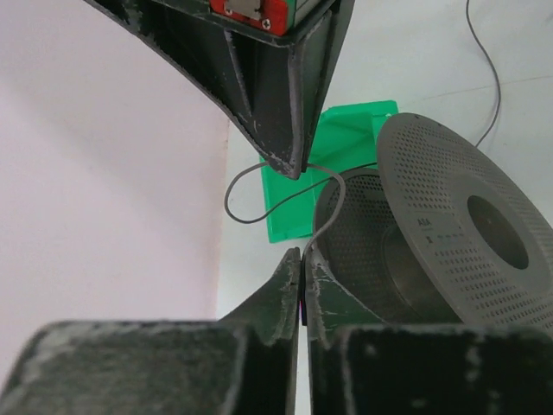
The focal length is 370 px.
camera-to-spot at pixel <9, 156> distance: 56.2 centimetres
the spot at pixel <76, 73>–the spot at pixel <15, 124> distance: 11.5 centimetres
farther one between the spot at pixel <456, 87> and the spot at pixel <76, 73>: the spot at pixel <76, 73>
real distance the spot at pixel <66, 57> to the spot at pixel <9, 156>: 16.8 centimetres
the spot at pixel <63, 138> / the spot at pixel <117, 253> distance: 20.2 centimetres
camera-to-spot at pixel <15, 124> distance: 56.2 centimetres
